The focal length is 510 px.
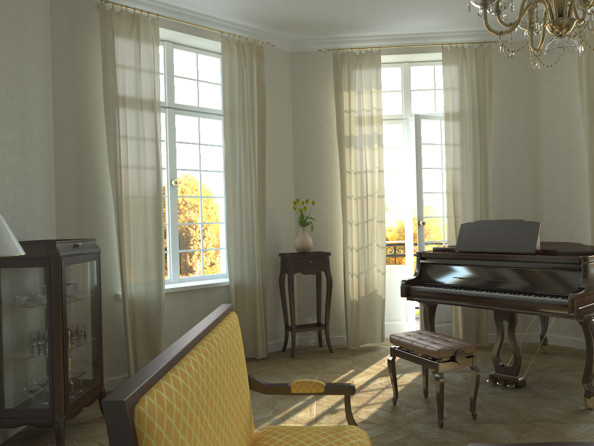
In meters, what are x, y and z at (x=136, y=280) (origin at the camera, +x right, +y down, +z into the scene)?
(-1.46, 0.52, 4.65)

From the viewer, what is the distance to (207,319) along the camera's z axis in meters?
2.04

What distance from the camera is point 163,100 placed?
17.6 ft

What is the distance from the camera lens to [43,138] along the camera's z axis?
13.8 ft

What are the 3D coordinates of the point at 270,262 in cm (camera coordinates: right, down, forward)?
(-30, 45, 588)

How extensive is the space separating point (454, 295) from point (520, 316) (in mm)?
2118

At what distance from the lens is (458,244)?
462cm

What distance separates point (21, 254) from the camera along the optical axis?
281 centimetres

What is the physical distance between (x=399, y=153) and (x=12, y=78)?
13.9 ft

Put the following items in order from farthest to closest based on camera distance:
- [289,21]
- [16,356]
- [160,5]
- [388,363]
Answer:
1. [289,21]
2. [160,5]
3. [388,363]
4. [16,356]

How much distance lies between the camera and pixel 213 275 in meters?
5.72

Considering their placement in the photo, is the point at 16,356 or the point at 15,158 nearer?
the point at 16,356

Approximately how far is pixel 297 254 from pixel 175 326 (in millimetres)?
1477

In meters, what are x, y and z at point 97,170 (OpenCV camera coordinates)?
(-1.78, -0.47, 4.59)

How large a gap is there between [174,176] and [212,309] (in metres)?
1.45

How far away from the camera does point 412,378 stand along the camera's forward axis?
4.74 meters

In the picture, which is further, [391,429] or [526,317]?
[526,317]

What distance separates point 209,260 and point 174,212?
691mm

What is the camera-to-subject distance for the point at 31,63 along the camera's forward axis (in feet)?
13.3

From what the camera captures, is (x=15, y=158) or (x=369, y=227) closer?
(x=15, y=158)

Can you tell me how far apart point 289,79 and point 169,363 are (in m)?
5.14

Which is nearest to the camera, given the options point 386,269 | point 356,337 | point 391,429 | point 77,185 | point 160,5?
point 391,429

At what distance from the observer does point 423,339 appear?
3884 millimetres
